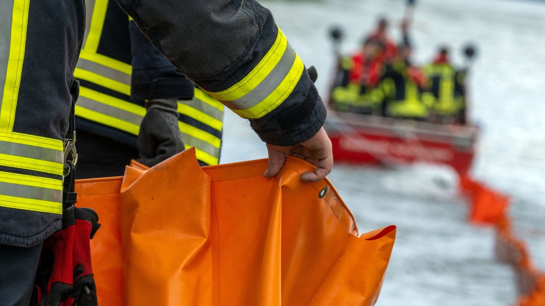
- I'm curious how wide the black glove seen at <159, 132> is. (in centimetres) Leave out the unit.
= 10.3
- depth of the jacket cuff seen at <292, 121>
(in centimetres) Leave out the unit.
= 206.9
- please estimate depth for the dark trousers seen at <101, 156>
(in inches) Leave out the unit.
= 101.9
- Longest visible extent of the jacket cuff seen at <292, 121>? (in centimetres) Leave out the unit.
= 14.8
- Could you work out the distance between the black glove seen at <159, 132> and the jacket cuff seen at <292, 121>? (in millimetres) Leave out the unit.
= 508
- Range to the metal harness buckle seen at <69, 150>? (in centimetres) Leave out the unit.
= 197.0
